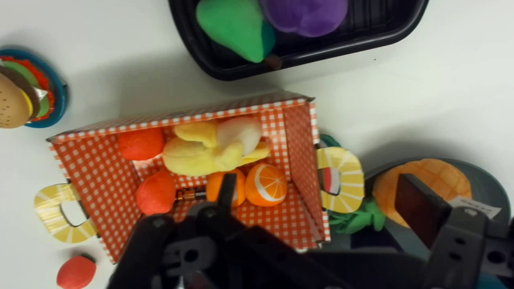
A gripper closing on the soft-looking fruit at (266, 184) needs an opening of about 5 centimeters.
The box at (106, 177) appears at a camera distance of 36 centimeters.
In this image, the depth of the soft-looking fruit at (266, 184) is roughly 36 centimeters.
